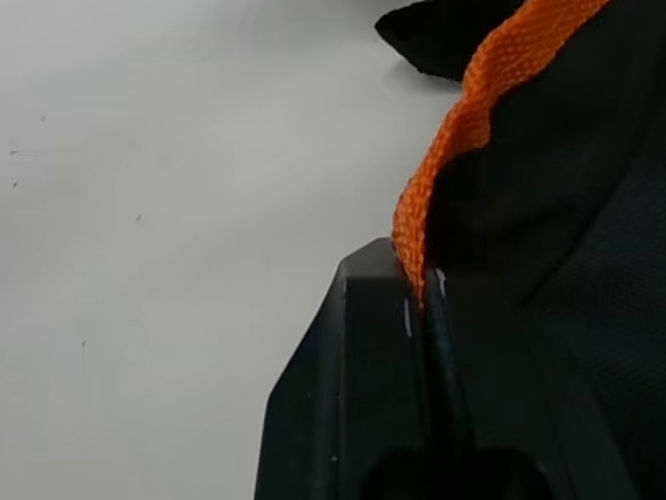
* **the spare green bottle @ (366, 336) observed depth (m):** Not found
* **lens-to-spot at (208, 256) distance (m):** 0.144
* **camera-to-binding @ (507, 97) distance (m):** 0.105
